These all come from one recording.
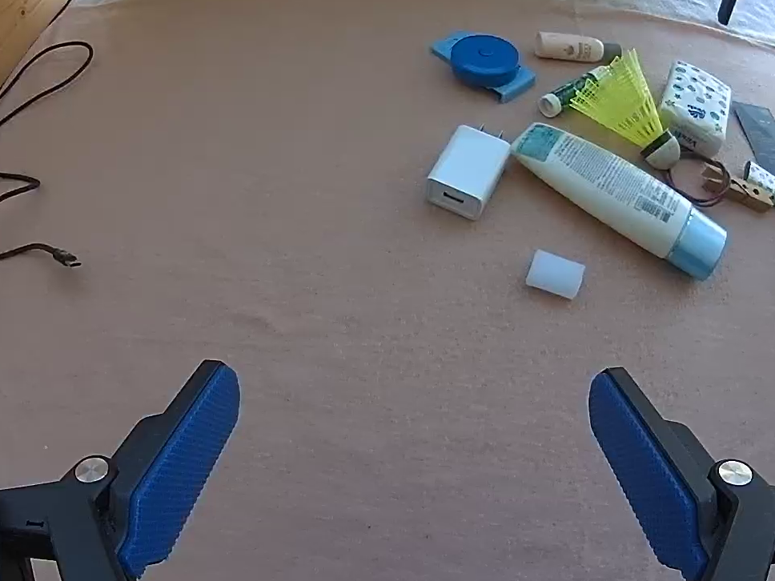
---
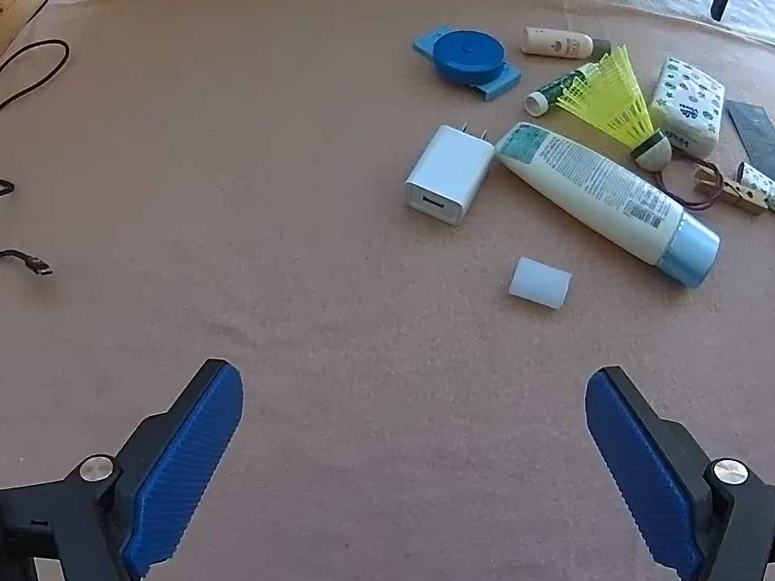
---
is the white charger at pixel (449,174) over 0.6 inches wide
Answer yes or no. Yes.
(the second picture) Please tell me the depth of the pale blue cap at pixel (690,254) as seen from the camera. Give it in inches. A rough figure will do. Roughly 9 inches.
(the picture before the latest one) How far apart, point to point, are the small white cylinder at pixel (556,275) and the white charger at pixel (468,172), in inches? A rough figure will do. Roughly 3 inches.
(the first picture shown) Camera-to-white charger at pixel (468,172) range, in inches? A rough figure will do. Roughly 11 inches.
